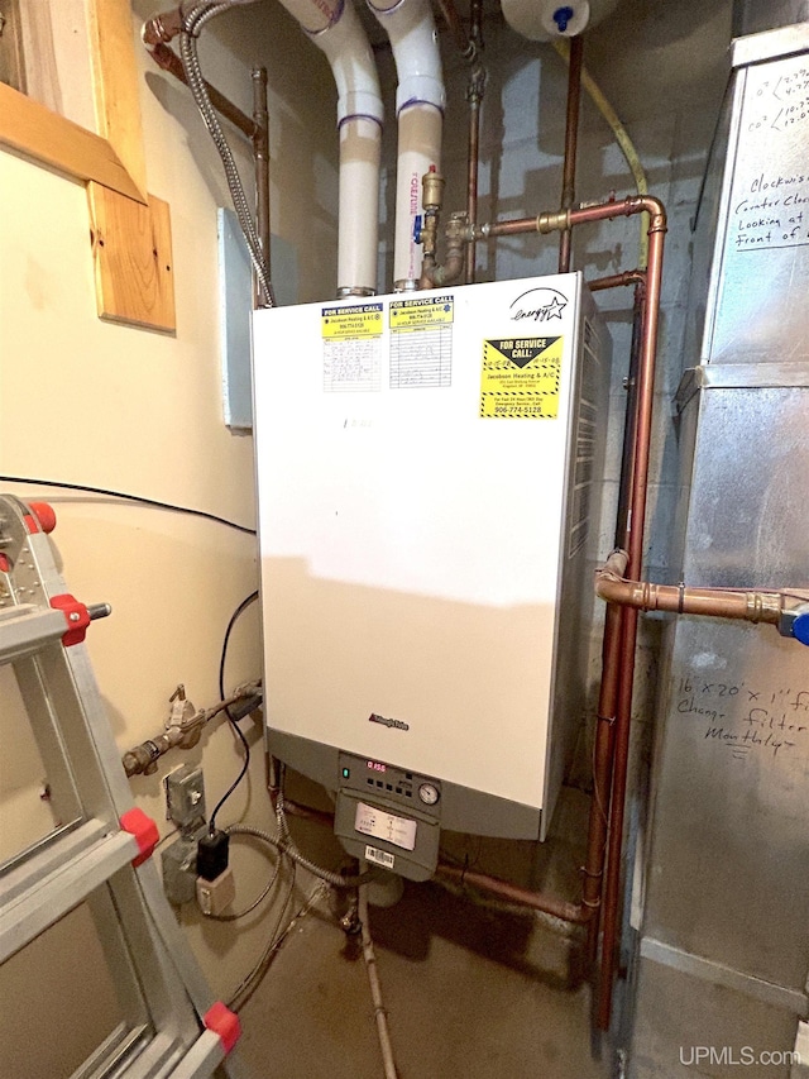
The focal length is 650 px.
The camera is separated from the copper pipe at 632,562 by 96 cm.
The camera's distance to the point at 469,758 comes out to 93 cm.
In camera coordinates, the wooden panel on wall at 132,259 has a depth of 89 cm.
